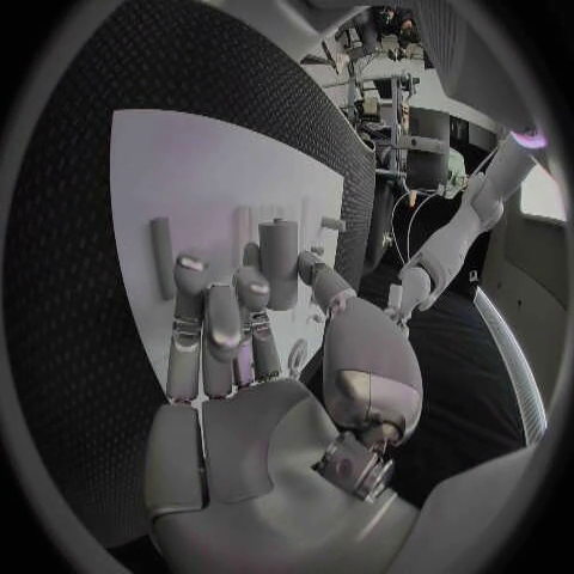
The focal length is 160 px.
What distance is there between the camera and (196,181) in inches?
4.42

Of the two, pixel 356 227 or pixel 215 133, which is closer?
pixel 215 133

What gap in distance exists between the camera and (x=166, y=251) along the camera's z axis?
0.313ft

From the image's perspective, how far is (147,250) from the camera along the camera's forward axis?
96 mm

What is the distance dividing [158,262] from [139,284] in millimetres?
26

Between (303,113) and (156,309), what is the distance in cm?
26.5

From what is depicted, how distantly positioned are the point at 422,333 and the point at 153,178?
1757mm

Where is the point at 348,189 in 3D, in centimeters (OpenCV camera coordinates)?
(16.3, -19.3, 35.4)

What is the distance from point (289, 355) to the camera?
316 millimetres

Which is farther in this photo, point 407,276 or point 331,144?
point 407,276

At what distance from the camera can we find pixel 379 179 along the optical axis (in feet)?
3.463

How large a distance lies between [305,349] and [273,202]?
256 millimetres

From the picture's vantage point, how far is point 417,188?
80.1 centimetres

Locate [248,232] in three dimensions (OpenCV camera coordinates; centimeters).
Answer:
(-3.7, -4.6, 16.4)

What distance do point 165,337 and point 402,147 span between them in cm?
136.4

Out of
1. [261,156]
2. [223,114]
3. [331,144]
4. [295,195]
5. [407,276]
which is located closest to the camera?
[223,114]

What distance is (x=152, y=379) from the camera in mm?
119

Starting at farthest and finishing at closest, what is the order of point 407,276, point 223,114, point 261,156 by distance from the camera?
point 407,276, point 261,156, point 223,114

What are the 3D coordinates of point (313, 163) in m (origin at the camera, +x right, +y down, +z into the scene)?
(0.048, -0.155, 0.222)

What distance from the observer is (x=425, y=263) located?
31.7 centimetres

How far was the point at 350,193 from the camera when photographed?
36.8 cm

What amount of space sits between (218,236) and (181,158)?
0.215 ft
